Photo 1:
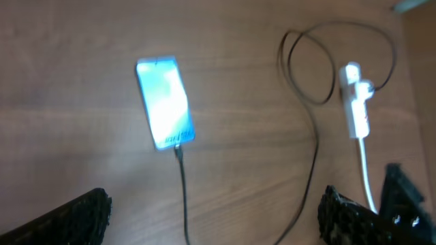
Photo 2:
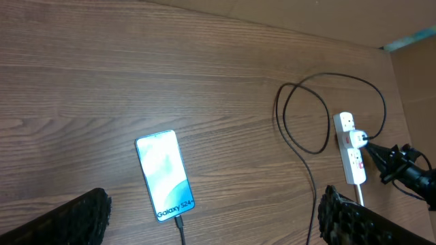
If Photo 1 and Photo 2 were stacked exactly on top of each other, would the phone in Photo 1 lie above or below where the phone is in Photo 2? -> Above
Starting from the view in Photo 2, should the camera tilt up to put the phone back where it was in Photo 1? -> No
